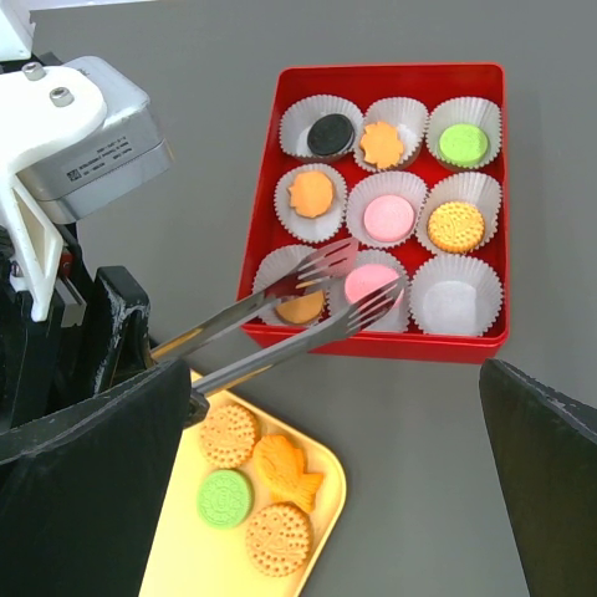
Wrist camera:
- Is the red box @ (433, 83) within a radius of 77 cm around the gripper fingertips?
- yes
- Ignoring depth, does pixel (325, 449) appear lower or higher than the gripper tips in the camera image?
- In the camera image, pixel (325, 449) appears lower than the gripper tips.
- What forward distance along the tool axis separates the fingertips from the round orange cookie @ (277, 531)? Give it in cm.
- Around 1.9 cm forward.
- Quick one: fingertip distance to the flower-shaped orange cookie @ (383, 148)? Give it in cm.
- Estimated at 34.3 cm.
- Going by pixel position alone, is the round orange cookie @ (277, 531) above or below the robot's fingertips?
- In the image, the round orange cookie @ (277, 531) is below the robot's fingertips.
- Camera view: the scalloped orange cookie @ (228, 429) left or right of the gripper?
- Should be left.
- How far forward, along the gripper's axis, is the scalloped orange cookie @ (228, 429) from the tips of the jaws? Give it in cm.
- Close to 9.0 cm.
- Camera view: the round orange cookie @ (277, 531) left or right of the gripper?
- I'd say left.
